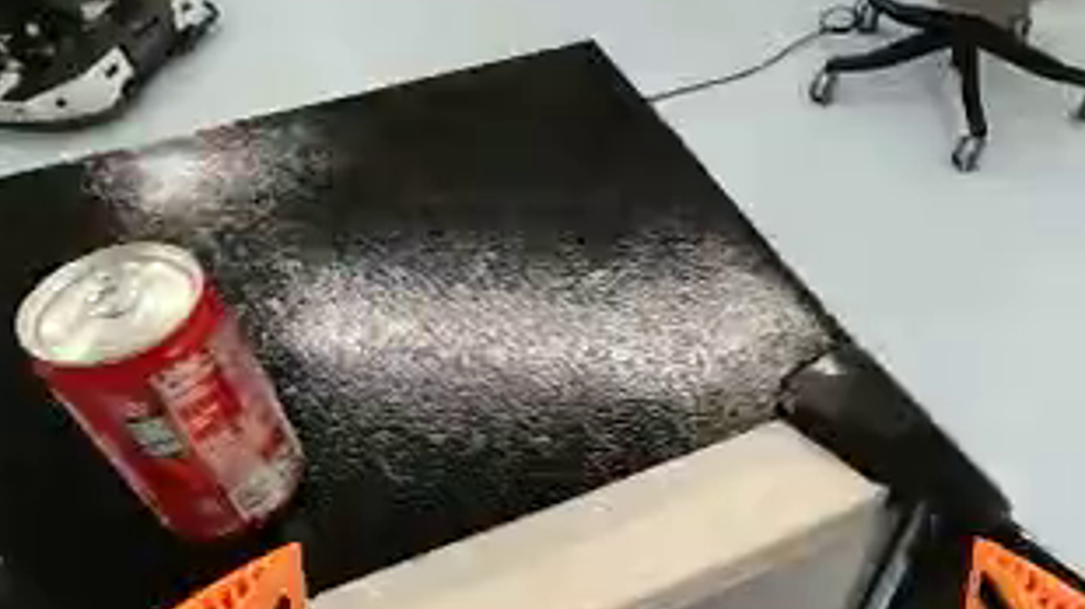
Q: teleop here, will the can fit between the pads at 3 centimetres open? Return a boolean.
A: false
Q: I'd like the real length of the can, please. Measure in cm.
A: 11.1 centimetres
